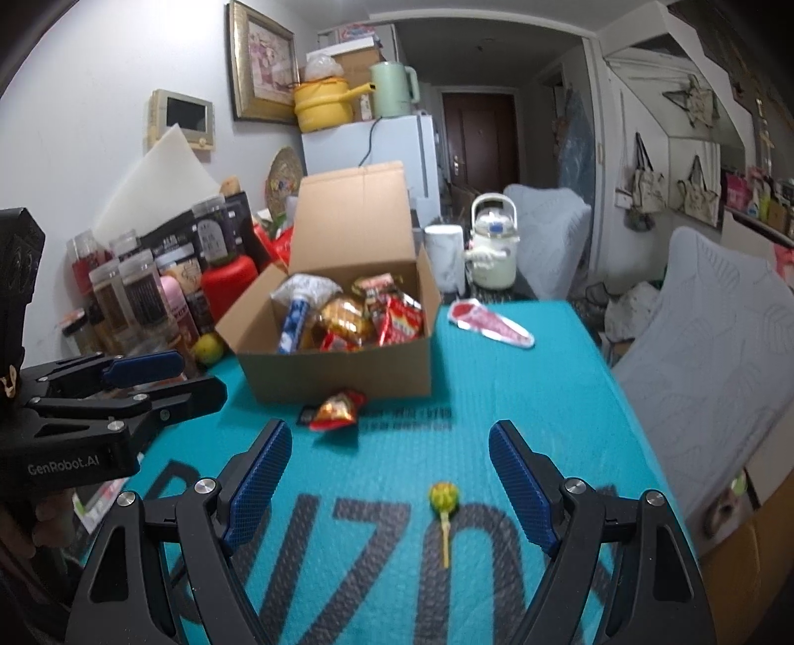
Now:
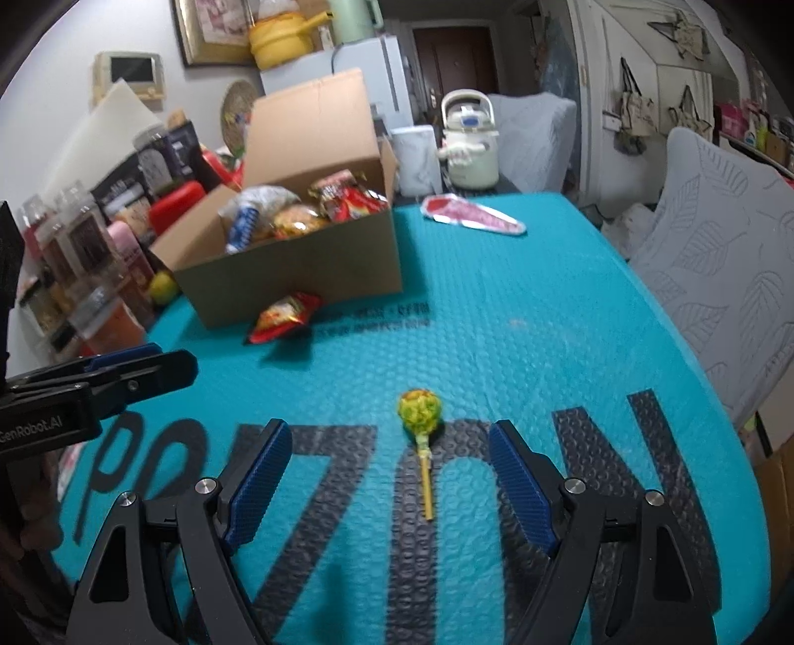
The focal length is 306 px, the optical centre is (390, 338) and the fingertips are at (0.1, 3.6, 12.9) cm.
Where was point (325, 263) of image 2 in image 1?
[369, 367]
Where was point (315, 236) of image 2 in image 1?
[369, 352]
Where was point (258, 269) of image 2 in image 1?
[315, 367]
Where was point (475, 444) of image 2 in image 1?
[479, 520]
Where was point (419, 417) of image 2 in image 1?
[444, 502]
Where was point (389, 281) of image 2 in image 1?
[420, 385]
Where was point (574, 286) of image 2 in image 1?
[566, 398]
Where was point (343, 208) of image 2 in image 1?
[387, 317]
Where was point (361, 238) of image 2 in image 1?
[402, 353]
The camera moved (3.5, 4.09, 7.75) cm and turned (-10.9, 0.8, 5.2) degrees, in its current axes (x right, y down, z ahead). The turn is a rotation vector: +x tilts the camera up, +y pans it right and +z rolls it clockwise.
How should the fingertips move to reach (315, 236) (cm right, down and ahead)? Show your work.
Same point in image 1: (369, 352)
Lens distortion: too large to triangulate
Depth by eye ≈ 23.9 cm
Right of the camera ≈ -6.2 cm
Down from the camera ≈ -8.5 cm
Offset = (right, down, depth) − fingertips = (-6.2, -8.5, 23.9) − (0.1, 3.6, 12.9) = (-6.3, -12.1, 11.0) cm
If I closed now, would that point be between the fingertips? no
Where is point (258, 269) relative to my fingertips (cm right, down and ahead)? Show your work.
Same point in image 1: (315, 367)
Lens distortion: too large to triangulate
Depth by eye ≈ 25.7 cm
Right of the camera ≈ -12.1 cm
Down from the camera ≈ -6.4 cm
Offset = (right, down, depth) − fingertips = (-12.1, -6.4, 25.7) − (0.1, 3.6, 12.9) = (-12.2, -10.0, 12.8) cm
If I closed now, would that point be between the fingertips? no
